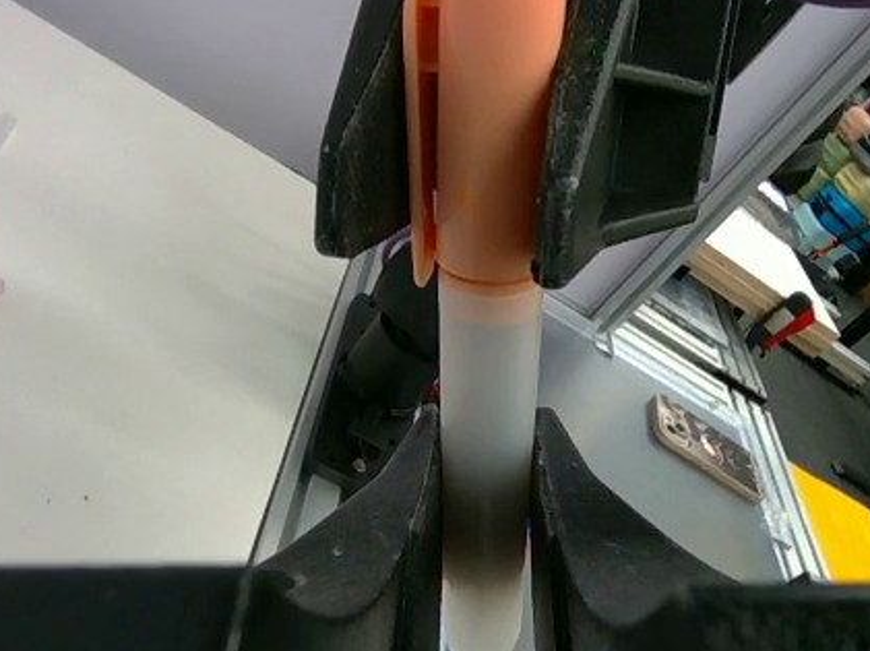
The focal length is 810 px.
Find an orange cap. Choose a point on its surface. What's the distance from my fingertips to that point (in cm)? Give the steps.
Where the fingertips would meet: pixel (484, 427), depth ≈ 14.9 cm
Orange cap: pixel (484, 23), depth ≈ 8.9 cm
Ahead = object depth - fingertip depth = 8.9 - 14.9 = -6.0 cm
Right of the fingertips ≈ 0.1 cm
Down from the fingertips ≈ -5.2 cm
Distance = √(ahead² + right² + down²) = √((-6.0)² + 0.1² + (-5.2)²) = 7.9 cm
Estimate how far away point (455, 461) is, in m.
0.121
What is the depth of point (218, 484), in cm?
47.6
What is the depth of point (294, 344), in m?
0.602
